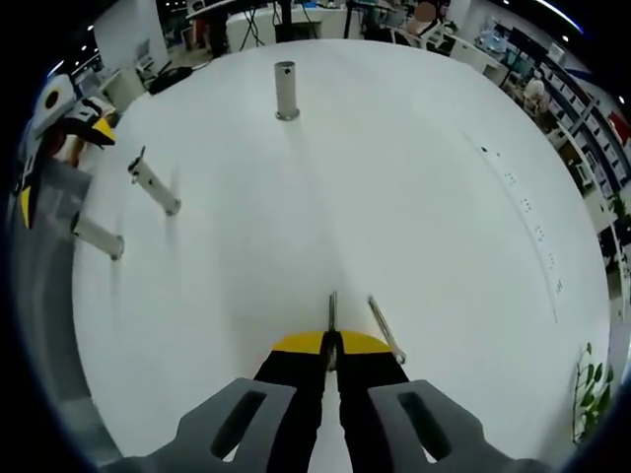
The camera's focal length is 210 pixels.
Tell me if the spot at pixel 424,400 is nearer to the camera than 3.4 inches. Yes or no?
Yes.
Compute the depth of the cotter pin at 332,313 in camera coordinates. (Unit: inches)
Somewhere near 5.0 inches.
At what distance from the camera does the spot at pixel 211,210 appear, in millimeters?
I'd say 150 millimeters.
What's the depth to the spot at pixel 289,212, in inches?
6.0 inches.
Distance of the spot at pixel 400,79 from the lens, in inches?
About 10.3 inches from the camera.
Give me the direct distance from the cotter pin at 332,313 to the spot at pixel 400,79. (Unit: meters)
Best guess: 0.372 meters.
